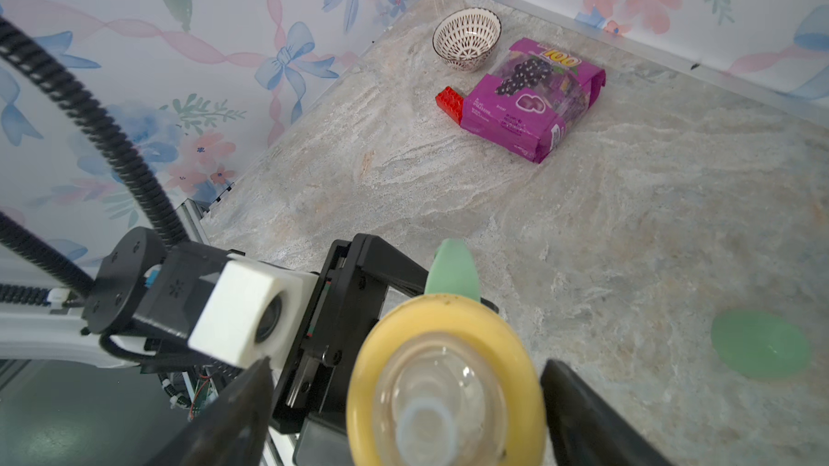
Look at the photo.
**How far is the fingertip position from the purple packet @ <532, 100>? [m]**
0.401 m

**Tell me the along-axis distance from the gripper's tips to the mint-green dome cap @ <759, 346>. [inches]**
5.7 in

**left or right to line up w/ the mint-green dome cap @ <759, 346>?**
right

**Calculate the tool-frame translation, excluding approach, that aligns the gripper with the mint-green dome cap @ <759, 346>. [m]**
right: 0.324 m / down: 0.156 m

